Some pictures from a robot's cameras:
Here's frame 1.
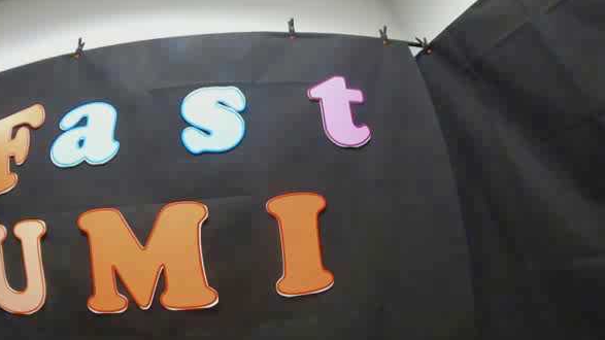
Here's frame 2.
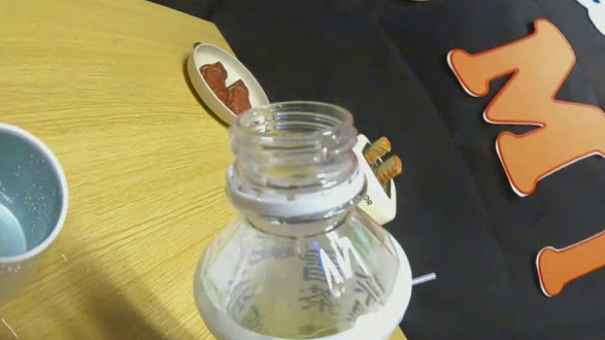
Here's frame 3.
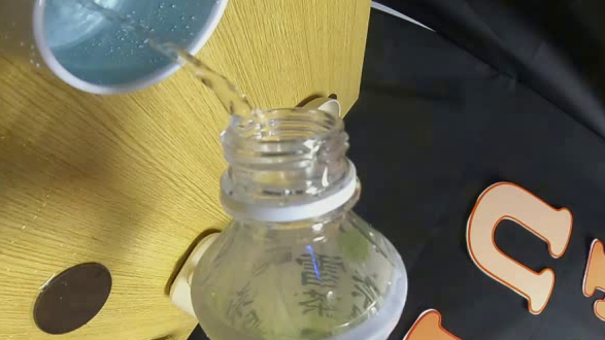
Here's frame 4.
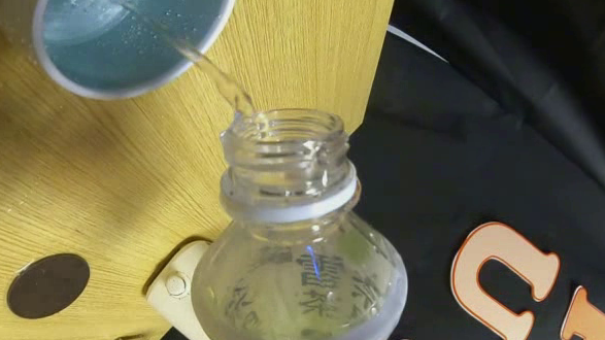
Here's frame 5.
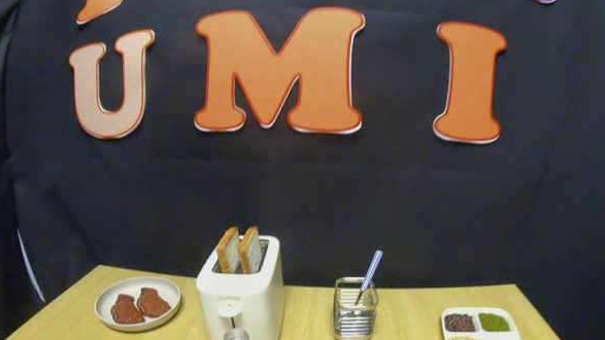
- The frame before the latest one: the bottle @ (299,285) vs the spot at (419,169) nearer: The bottle @ (299,285)
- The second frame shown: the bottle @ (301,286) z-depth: 7.5 cm
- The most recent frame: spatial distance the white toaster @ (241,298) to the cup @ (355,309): 20.9 cm
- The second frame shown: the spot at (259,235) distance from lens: 7.9 cm
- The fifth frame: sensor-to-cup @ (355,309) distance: 53.0 cm
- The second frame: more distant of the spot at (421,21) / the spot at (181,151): The spot at (421,21)
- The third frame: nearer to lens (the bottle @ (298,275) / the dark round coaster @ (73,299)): The bottle
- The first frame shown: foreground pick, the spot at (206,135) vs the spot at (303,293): The spot at (303,293)
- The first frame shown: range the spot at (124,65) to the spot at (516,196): 129.5 cm
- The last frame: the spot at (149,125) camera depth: 74.0 cm
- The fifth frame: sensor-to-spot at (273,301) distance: 49.5 cm
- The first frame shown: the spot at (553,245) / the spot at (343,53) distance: 99.2 cm
